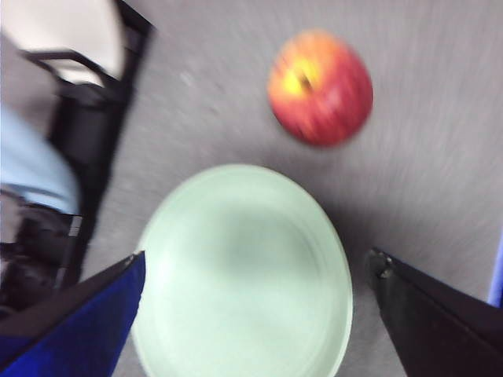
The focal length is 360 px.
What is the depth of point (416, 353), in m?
0.102
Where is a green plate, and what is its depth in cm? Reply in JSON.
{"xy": [247, 298], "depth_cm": 30.7}
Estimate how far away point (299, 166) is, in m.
0.310
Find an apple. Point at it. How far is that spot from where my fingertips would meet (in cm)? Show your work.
Where the fingertips would meet: pixel (257, 261), depth ≈ 13.3 cm
Apple: pixel (320, 84), depth ≈ 24.4 cm
Ahead = object depth - fingertip depth = 24.4 - 13.3 = 11.1 cm
Right of the fingertips ≈ 4.3 cm
Down from the fingertips ≈ -9.8 cm
Straight-line distance = √(ahead² + right² + down²) = √(11.1² + 4.3² + (-9.8)²) = 15.4 cm
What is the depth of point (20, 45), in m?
0.418
